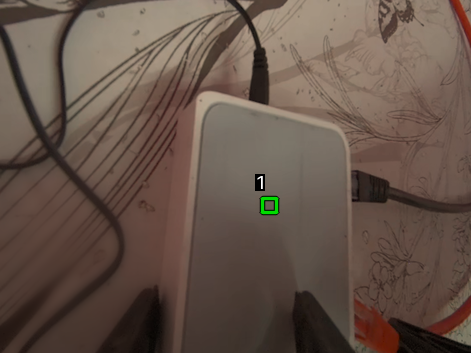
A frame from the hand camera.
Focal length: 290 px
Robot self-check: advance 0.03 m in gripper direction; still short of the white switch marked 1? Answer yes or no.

No.

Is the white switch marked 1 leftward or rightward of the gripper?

Right.

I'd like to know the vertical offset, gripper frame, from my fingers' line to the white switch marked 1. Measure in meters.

Up by 0.027 m.

